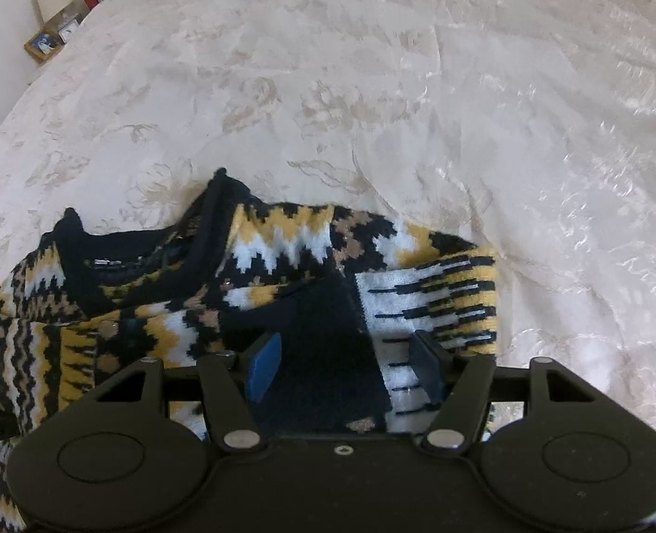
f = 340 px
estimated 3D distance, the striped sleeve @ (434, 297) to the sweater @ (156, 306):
15.5 centimetres
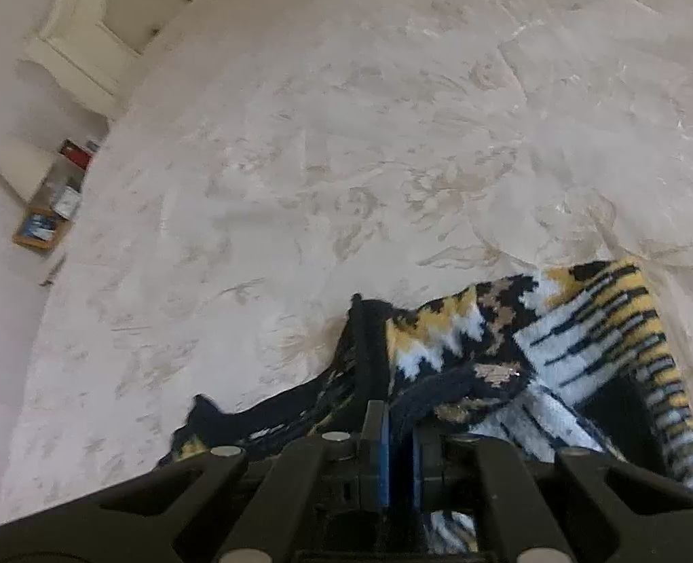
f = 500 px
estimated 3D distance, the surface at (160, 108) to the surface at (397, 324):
100.0 centimetres
